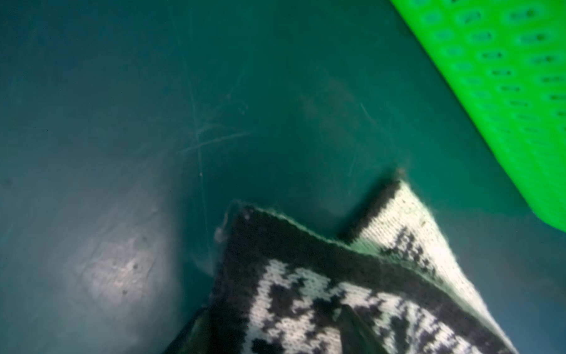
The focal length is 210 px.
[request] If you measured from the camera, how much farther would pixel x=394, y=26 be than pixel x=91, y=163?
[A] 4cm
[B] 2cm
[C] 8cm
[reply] B
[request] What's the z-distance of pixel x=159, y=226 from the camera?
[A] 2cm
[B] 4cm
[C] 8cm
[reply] C
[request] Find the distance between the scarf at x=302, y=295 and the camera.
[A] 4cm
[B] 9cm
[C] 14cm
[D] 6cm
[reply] B
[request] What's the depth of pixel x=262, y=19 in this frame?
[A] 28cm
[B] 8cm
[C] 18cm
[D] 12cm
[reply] B
